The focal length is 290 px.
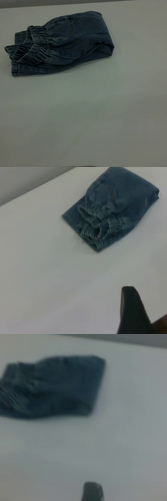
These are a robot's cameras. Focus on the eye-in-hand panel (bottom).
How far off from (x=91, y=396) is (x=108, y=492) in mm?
233

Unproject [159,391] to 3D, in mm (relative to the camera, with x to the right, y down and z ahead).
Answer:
(175, -60, 694)

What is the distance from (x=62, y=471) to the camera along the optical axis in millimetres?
577

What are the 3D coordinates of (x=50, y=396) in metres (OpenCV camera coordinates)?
(-0.079, -0.050, 0.693)

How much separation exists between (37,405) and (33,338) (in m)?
0.31

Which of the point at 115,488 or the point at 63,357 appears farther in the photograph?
the point at 63,357

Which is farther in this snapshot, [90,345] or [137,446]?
[90,345]

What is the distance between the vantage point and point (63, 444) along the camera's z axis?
619mm

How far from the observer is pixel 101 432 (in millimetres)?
631

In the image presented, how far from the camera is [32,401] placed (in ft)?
2.23

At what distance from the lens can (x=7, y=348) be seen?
2.854 feet

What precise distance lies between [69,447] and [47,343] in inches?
15.25

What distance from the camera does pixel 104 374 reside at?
2.455 feet

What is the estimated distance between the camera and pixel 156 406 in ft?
2.18

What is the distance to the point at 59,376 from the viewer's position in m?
0.73

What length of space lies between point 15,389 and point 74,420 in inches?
6.45

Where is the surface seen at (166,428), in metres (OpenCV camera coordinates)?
(0.172, 0.022, 0.624)

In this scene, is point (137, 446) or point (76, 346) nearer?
point (137, 446)

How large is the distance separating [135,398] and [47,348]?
0.32 metres

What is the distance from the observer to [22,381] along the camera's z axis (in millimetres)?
710

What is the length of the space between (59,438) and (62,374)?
190 millimetres
